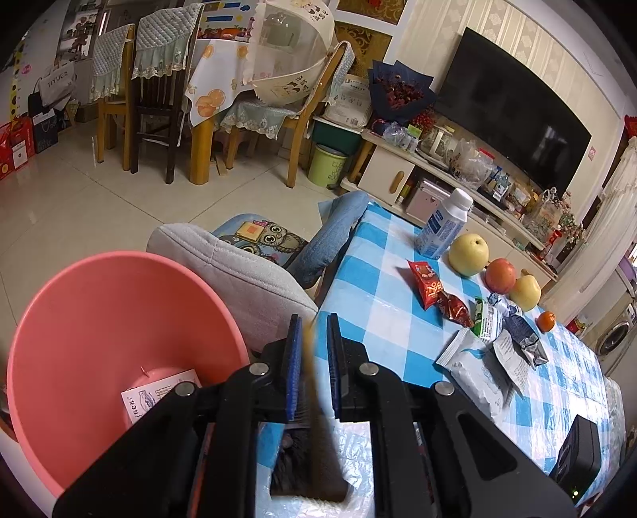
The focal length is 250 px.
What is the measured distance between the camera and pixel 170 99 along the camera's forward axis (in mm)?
828

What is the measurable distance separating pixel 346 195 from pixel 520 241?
1.54 meters

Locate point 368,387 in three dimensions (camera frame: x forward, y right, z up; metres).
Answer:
(0.070, 0.017, -0.041)

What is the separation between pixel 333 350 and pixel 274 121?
51.18 inches

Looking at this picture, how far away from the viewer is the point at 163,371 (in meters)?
0.21

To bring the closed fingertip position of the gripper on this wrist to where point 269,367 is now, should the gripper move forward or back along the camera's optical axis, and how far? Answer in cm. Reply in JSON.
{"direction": "back", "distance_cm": 5.1}

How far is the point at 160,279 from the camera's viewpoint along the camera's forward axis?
17.5cm

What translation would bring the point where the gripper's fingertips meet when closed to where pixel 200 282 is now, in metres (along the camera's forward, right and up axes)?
(0.040, -0.087, 0.018)

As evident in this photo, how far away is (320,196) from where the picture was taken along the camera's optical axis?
1451mm

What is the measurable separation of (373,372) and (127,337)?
24.7 centimetres

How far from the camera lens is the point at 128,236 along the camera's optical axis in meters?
0.79

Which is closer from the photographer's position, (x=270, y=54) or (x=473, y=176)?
(x=270, y=54)

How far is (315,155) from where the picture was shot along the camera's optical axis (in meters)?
1.45

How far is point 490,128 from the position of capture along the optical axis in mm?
1101

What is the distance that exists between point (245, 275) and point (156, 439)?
215 mm

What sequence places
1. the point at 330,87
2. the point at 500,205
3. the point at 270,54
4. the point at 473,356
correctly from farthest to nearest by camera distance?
1. the point at 500,205
2. the point at 330,87
3. the point at 270,54
4. the point at 473,356

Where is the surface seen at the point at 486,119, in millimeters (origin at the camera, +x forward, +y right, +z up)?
(1078, 1098, 899)

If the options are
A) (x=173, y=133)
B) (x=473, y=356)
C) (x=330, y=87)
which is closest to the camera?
(x=473, y=356)

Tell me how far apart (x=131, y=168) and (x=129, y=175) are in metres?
0.05

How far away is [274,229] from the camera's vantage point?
2.120 ft

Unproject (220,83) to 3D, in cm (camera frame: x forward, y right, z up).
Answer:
(82.6, -42.3, 79.2)

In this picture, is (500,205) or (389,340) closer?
(389,340)

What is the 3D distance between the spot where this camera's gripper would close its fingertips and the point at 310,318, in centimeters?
12.8

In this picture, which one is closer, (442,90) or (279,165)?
(442,90)

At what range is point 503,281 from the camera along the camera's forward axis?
384 millimetres

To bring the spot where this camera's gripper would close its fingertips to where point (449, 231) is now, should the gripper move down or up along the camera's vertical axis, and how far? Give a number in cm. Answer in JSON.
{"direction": "up", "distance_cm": 8.4}

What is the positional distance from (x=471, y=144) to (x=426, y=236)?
3.728ft
